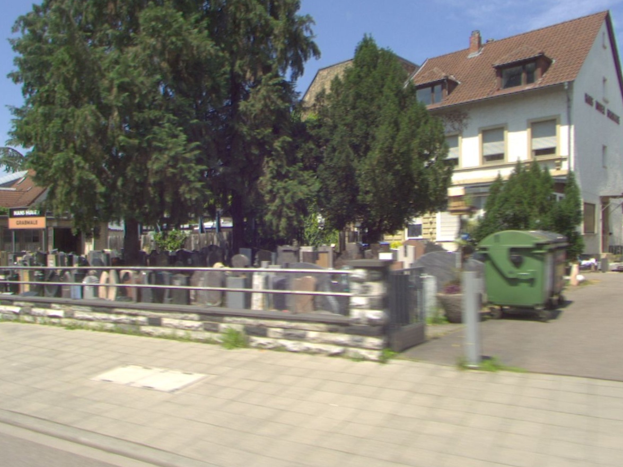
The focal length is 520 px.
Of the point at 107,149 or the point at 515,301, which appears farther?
the point at 107,149

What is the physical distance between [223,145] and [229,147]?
17.0 inches

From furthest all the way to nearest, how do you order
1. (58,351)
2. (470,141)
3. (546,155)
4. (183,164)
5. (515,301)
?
(546,155), (470,141), (183,164), (515,301), (58,351)

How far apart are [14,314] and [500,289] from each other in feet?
28.9

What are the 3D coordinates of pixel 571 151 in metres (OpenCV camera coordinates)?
(11.45, -3.46, 24.17)

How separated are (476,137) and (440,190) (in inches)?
361

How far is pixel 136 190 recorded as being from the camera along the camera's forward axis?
12.7 metres

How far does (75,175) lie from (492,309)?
9358 mm

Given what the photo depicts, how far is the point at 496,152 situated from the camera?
86.8ft

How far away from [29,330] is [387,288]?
6251 mm

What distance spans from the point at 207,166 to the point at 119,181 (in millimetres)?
3001

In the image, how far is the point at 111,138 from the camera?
12.1 m

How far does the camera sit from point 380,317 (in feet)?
20.2

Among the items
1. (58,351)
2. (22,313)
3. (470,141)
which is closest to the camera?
(58,351)

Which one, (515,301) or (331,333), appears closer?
(331,333)

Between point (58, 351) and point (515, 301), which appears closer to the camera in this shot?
point (58, 351)

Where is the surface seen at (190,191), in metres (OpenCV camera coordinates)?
(-2.98, -0.99, 12.55)

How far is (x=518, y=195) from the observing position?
15997 mm

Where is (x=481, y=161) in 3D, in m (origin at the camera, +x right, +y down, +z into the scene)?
(8.33, -3.38, 26.68)

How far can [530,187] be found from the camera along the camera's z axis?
53.9 ft

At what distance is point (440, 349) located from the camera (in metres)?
6.84

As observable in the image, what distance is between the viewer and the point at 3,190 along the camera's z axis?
53189 millimetres

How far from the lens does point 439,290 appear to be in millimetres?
10472
